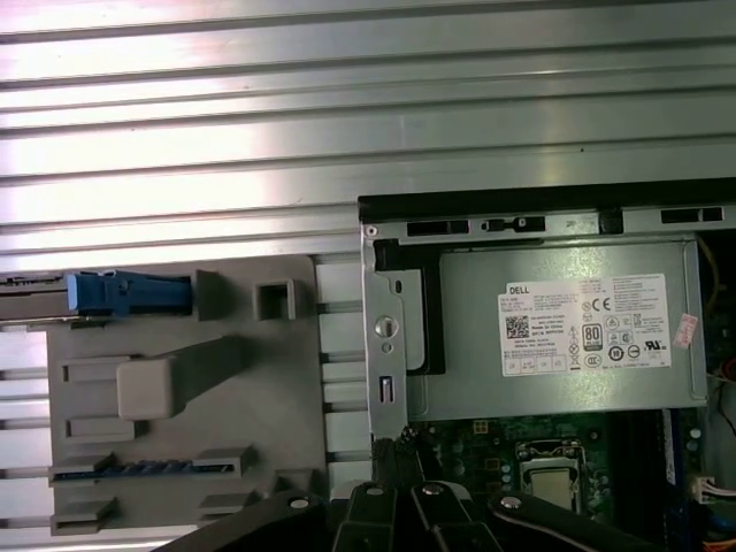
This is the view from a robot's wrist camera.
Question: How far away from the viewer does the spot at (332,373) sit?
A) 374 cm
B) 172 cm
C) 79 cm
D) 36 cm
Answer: D

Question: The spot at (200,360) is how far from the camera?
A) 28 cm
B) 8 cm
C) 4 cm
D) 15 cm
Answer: A

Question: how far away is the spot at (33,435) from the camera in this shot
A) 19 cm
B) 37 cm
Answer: B

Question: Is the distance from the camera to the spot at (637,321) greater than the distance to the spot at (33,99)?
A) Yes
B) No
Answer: B

